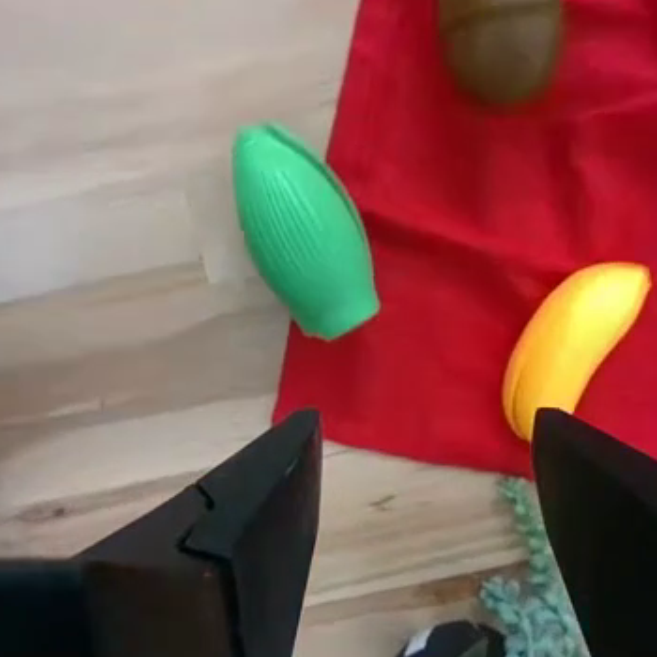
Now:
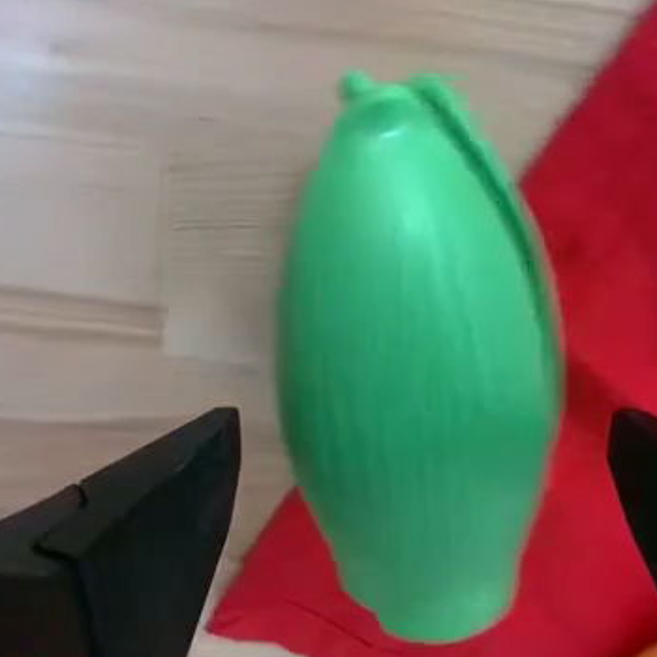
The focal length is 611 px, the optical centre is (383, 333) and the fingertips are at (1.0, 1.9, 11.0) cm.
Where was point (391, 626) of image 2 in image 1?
[328, 331]
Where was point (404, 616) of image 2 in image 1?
[326, 320]
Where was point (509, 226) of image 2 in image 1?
[319, 170]
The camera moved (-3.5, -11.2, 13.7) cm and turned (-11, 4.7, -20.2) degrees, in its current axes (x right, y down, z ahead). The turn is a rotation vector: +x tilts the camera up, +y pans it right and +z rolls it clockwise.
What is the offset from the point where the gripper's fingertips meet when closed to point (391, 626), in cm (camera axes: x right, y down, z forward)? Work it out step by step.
In image 1: (328, 331)
Lens distortion: small
With the camera's turn undone = (328, 331) rotated by (11, -4.7, 20.2) degrees = (301, 185)
Parallax in y = 185 - 626 = -441 px
Pixels from centre = 185 - 333 = -148 px
Depth = (focal length * move down - pixels from centre * move ahead) / parallax = (611 * (-11.2) - (-148) * 13.7) / (-441) = (-6843.2 - (-2027.6)) / (-441) = -4815.6 / (-441) = 10.9 cm
Right of the camera = (x - centre x) * depth / focal length = (391 - 383) * 10.9 / 611 = 0.1 cm
Down from the camera = (y - centre y) * depth / focal length = (626 - 333) * 10.9 / 611 = 5.2 cm
Offset = (right, down, depth) - fingertips = (0.1, 5.2, 10.9) - (1.0, 1.9, 11.0) = (-0.9, 3.3, -0.1) cm
Is that point where the fingertips would close? no
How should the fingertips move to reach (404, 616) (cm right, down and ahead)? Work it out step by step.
In image 1: (326, 320)
Lens distortion: small
With the camera's turn undone = (326, 320) rotated by (11, -4.7, 20.2) degrees = (303, 173)
Parallax in y = 173 - 616 = -443 px
Pixels from centre = 173 - 333 = -160 px
Depth = (focal length * move down - pixels from centre * move ahead) / parallax = (611 * (-11.2) - (-160) * 13.7) / (-443) = (-6843.2 - (-2192)) / (-443) = -4651.2 / (-443) = 10.5 cm
Right of the camera = (x - centre x) * depth / focal length = (404 - 383) * 10.5 / 611 = 0.4 cm
Down from the camera = (y - centre y) * depth / focal length = (616 - 333) * 10.5 / 611 = 4.9 cm
Offset = (right, down, depth) - fingertips = (0.4, 4.9, 10.5) - (1.0, 1.9, 11.0) = (-0.6, 3.0, -0.5) cm
Is that point where the fingertips would close? no
